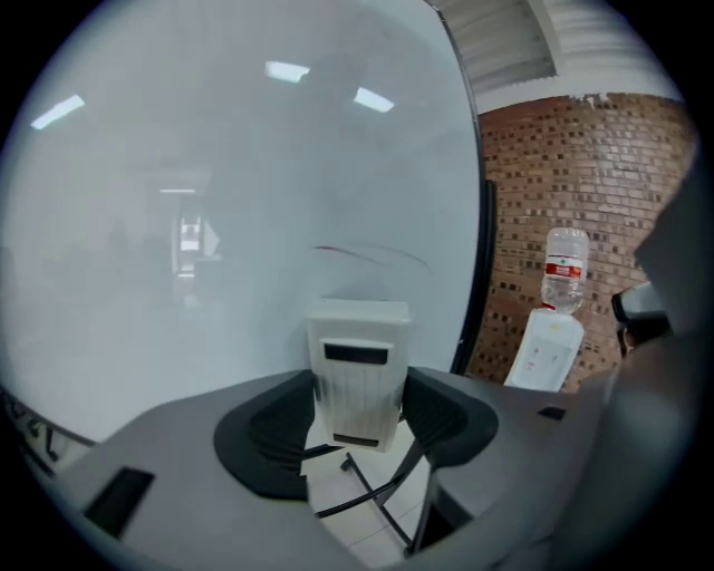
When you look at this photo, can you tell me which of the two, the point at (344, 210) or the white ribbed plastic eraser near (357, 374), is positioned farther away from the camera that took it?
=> The point at (344, 210).
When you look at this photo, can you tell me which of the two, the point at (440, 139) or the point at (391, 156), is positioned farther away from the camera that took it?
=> The point at (440, 139).
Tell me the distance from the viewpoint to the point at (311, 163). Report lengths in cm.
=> 9.1 cm.
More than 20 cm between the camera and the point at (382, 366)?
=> No.
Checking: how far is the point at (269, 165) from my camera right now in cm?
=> 8.0 cm.
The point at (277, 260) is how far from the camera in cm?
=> 9.6 cm.
